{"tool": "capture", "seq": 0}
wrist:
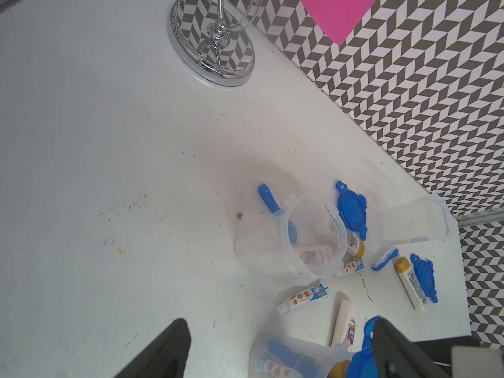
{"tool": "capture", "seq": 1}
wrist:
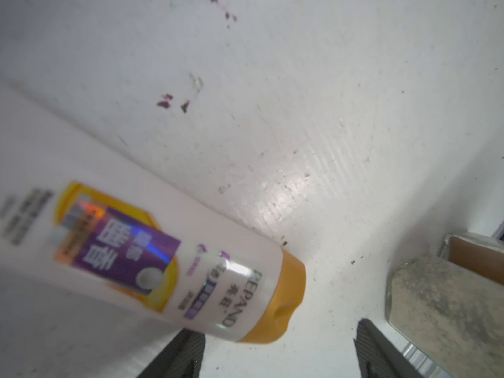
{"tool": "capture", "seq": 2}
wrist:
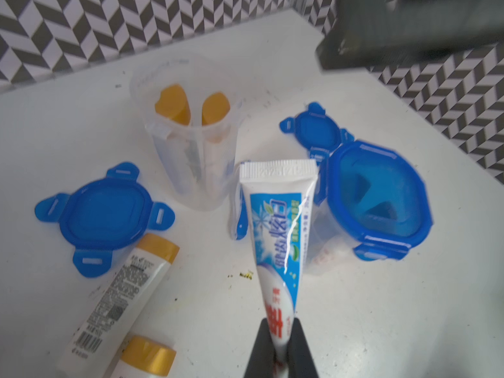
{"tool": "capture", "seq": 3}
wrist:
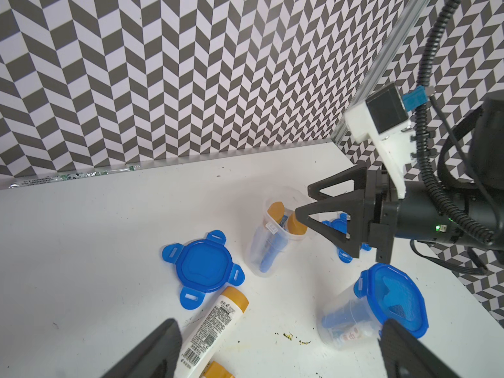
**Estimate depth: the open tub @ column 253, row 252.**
Approximately 34.1 cm.

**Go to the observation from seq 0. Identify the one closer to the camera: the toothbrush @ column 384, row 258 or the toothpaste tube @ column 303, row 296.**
The toothpaste tube.

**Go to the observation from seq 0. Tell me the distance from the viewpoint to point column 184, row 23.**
Approximately 38.1 cm.

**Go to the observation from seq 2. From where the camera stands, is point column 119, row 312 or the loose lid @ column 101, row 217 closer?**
Point column 119, row 312.

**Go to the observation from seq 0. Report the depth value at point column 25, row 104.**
Approximately 26.4 cm.

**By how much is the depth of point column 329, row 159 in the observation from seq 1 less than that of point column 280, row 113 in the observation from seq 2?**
27.5 cm.

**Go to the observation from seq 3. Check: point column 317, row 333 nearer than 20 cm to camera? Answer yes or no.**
No.

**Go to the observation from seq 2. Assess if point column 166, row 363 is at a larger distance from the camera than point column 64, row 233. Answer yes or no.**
No.

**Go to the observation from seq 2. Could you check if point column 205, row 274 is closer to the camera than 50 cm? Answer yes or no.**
Yes.

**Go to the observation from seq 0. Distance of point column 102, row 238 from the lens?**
Approximately 25.2 cm.

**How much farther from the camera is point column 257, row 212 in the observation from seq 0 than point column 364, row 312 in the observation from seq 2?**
11.1 cm.

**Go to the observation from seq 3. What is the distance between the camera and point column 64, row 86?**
Approximately 34.1 cm.

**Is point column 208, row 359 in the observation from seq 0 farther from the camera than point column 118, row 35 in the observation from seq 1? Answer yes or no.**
Yes.

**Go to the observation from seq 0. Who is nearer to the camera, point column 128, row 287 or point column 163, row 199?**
Point column 128, row 287.

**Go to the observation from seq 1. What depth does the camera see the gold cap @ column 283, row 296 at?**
Approximately 8.2 cm.

